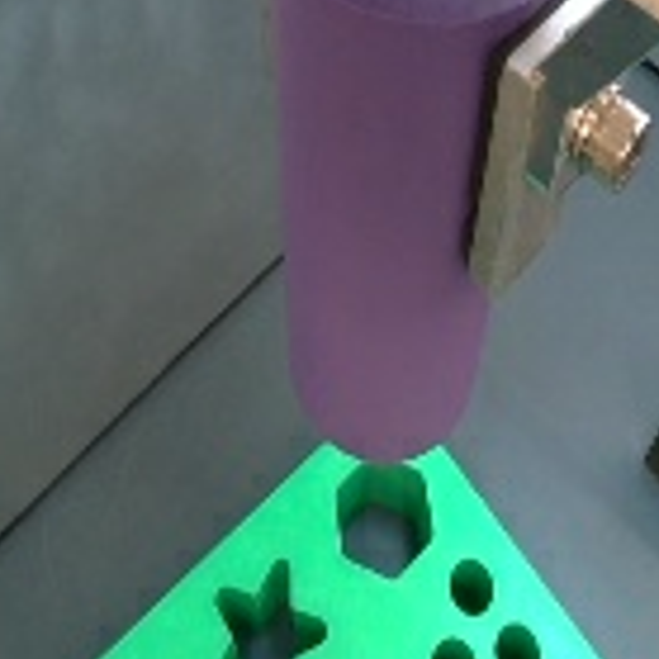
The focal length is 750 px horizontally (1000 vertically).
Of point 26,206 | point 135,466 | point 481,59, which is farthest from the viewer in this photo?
point 135,466

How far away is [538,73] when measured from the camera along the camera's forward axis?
10.3 cm

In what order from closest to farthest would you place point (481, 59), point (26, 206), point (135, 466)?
1. point (481, 59)
2. point (26, 206)
3. point (135, 466)

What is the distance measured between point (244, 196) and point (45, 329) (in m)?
0.140

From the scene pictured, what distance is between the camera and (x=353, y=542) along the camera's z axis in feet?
1.395

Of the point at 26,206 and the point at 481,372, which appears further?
the point at 481,372

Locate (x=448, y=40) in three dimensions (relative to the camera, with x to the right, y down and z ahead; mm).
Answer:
(17, -31, 104)

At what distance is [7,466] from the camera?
42.7 cm

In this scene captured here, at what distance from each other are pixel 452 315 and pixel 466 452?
317 mm

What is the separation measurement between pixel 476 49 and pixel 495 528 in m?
0.300

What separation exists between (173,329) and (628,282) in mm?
307

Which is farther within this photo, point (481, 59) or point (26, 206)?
point (26, 206)

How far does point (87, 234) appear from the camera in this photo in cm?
44.0

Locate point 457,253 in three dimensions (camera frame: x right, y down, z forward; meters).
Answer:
(0.023, -0.010, 0.135)

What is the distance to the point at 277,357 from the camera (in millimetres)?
484

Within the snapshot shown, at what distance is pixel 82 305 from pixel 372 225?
0.350 metres

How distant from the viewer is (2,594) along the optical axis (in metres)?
0.420

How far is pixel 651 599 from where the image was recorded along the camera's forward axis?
413 mm

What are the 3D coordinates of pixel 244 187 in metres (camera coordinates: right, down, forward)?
(-0.056, -0.071, 0.492)

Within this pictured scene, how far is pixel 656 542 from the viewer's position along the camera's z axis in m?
0.426

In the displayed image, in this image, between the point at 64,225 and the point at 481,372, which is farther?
the point at 481,372

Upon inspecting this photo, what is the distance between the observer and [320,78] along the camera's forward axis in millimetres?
114

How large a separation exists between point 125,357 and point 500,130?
38.1cm
